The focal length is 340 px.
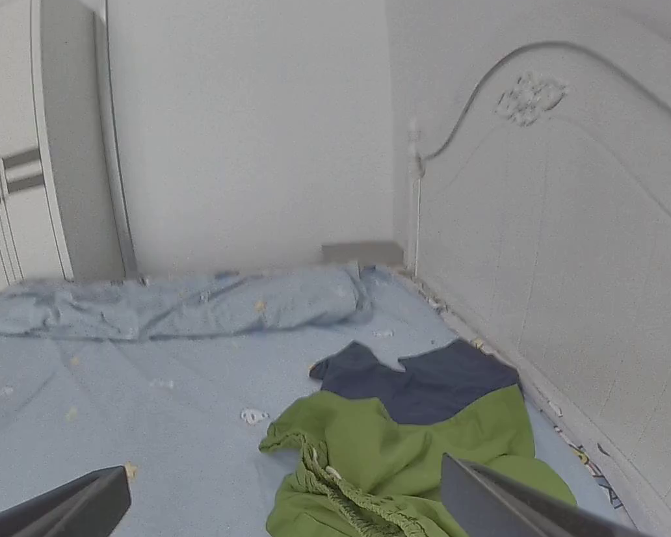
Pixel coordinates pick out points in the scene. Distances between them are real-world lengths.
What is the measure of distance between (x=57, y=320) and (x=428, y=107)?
1.41 m

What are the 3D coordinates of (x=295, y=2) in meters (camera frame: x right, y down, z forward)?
(-0.155, -1.408, 1.533)

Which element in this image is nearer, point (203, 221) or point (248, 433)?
point (248, 433)

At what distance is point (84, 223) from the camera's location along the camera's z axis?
1.37 m

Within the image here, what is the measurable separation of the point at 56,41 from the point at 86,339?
4.740ft

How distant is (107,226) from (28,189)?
0.51 metres

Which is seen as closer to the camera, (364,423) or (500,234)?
(364,423)

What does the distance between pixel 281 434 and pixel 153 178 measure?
1.72 metres

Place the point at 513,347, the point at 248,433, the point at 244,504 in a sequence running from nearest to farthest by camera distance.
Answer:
the point at 244,504 → the point at 248,433 → the point at 513,347

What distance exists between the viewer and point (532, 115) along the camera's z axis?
1.946 feet

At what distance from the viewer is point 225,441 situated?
47.2 centimetres

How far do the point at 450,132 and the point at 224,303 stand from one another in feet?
2.65

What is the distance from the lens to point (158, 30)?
1.47 m

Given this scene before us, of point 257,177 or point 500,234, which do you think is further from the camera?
point 257,177

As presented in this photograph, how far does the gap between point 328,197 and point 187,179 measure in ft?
2.55

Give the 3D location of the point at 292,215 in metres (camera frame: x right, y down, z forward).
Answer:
(-0.229, -0.291, 1.830)

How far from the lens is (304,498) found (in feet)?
1.06

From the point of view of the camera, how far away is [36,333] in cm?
77.3

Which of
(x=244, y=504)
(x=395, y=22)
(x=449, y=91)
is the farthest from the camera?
(x=395, y=22)

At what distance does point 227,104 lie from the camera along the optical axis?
163.4 centimetres

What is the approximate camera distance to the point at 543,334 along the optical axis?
0.59 metres

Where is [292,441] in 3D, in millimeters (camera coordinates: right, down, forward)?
(-53, 235, 420)

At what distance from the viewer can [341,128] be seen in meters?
1.75
